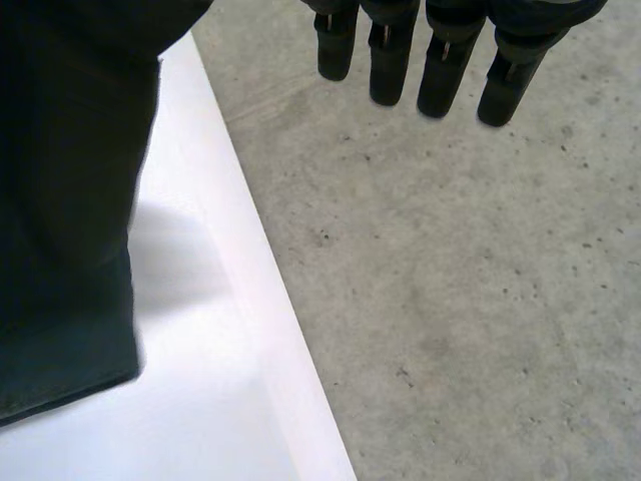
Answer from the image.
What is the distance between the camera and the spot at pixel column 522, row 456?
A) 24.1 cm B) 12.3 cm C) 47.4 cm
C
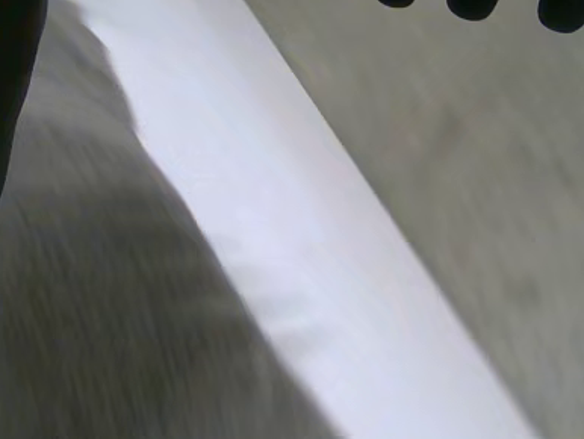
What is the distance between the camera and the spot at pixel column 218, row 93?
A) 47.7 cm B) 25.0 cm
A
